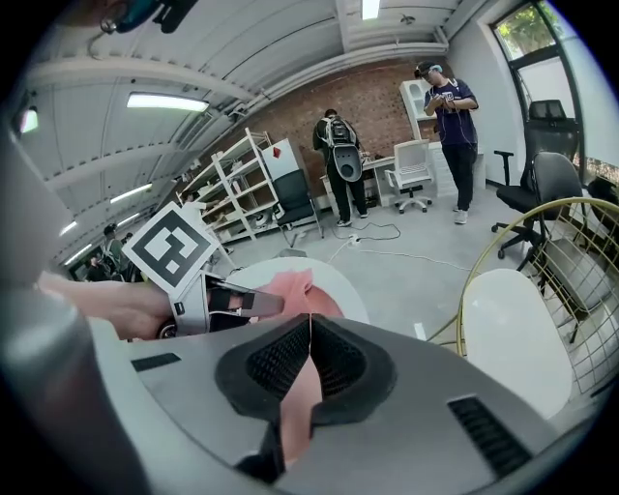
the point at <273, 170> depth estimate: 223 centimeters
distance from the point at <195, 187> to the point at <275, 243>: 277 centimeters
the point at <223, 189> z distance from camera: 312 centimeters
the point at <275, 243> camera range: 239 centimeters
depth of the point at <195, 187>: 299 centimeters
